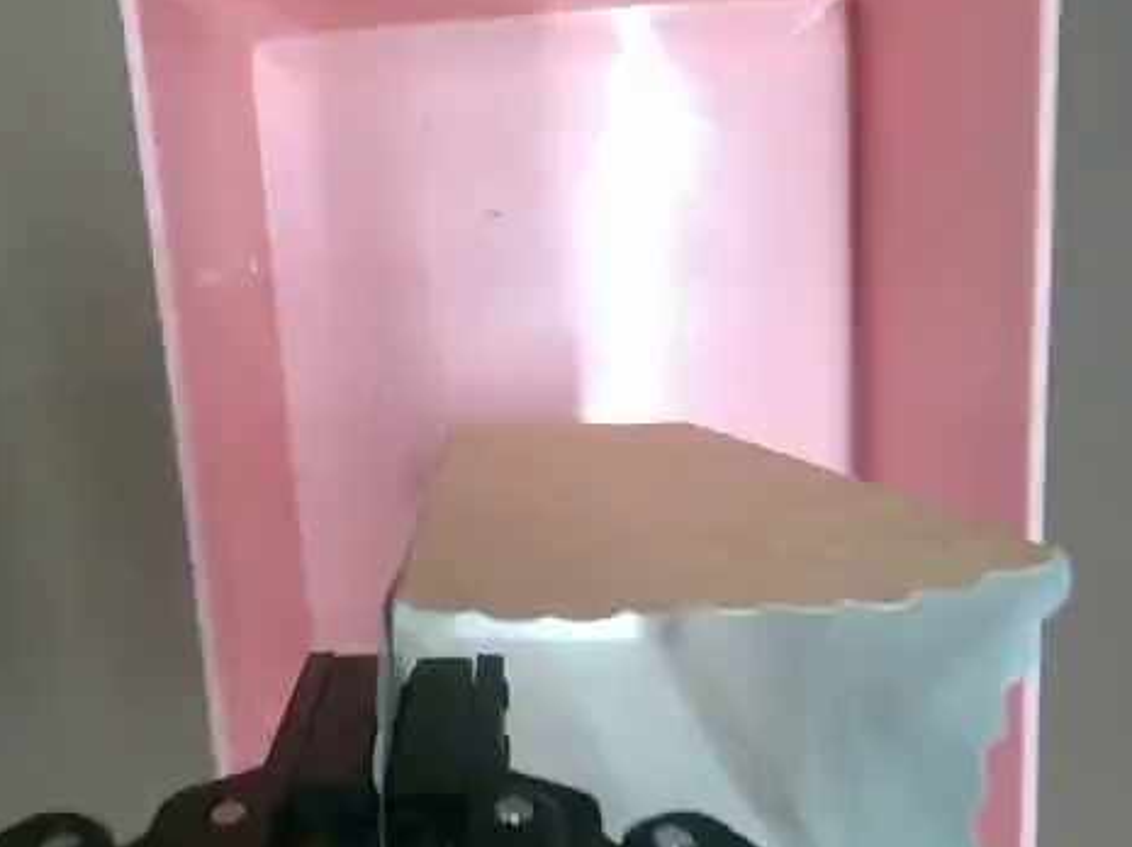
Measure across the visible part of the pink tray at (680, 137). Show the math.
True span ≈ 23.6 cm
Opposite edges: (167, 337), (1047, 264)
Apparent span = √((1047 − 167)² + (337 − 264)²) = 883 px
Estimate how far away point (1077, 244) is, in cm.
34.5
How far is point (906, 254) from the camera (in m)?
0.314
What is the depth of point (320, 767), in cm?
11.4
